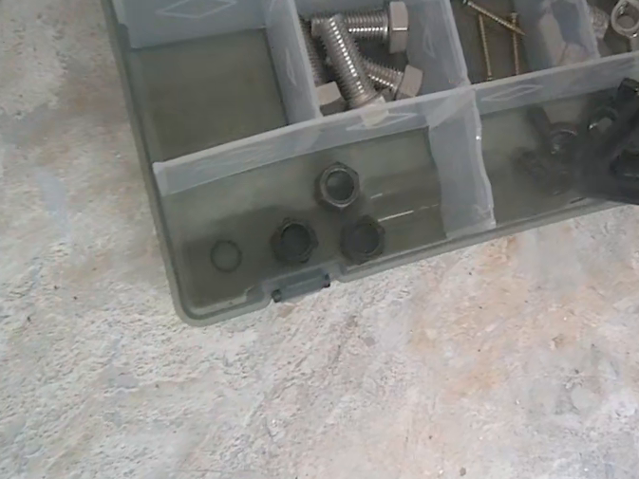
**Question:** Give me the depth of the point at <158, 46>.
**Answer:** approximately 32.4 centimetres

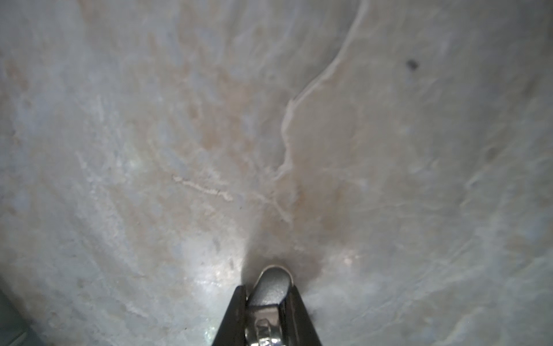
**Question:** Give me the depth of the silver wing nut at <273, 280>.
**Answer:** approximately 9.0 centimetres

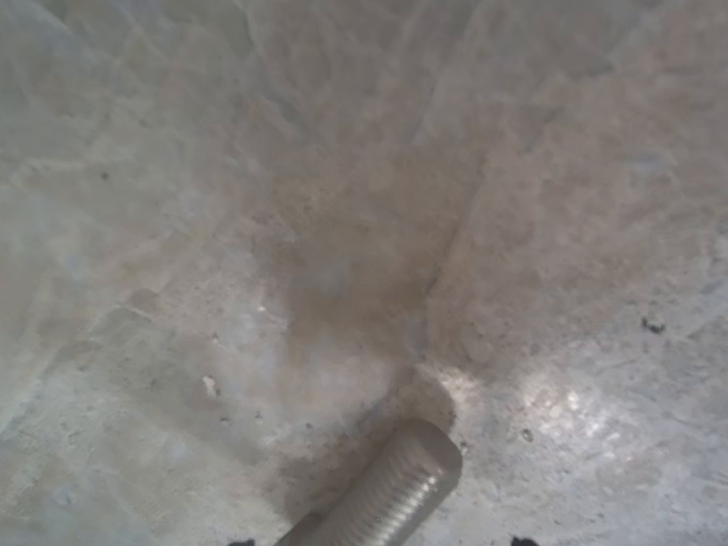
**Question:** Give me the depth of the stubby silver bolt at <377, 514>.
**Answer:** approximately 8.9 centimetres

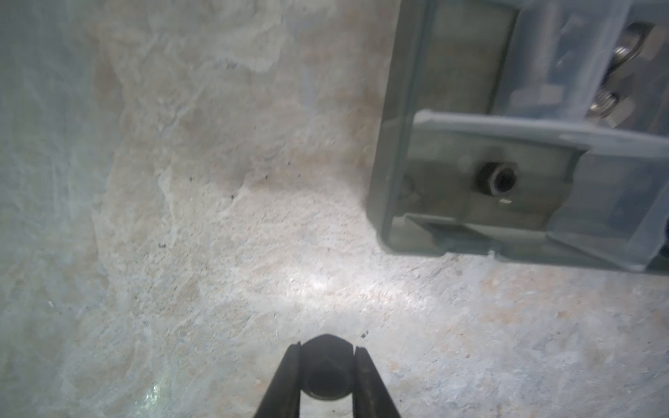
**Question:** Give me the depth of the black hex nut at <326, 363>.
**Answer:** approximately 8.1 centimetres

